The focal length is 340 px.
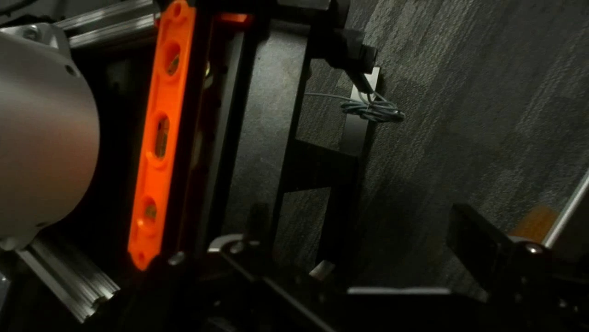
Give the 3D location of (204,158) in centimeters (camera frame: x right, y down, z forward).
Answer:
(-6.9, -0.7, 25.5)

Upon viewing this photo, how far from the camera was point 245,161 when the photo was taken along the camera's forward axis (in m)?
0.257

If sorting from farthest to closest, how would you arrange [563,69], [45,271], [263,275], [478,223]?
1. [563,69]
2. [45,271]
3. [478,223]
4. [263,275]

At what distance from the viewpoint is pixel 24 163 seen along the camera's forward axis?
20.4 centimetres

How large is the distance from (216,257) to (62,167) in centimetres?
17.3

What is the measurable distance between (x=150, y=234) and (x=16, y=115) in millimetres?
106

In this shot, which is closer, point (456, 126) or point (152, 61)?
point (152, 61)

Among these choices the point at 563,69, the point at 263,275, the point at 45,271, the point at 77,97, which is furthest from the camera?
the point at 563,69

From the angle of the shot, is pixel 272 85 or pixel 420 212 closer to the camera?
pixel 272 85

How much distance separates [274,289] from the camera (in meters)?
0.087

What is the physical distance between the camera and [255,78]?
0.840ft

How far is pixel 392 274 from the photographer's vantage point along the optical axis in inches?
39.34

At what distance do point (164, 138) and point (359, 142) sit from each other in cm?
78.1

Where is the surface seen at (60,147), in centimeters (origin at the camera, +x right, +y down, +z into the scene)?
(-15.4, -1.3, 22.0)

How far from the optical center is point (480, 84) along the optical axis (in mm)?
928

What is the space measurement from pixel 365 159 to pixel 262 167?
0.807 metres

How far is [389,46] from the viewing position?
3.345 ft

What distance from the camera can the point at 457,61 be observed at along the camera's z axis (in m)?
0.952

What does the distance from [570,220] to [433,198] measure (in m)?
0.311

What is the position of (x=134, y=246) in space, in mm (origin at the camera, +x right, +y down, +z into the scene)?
(-118, 57, 246)

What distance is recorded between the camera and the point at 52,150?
21.6 centimetres

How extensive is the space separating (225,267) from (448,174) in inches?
37.45
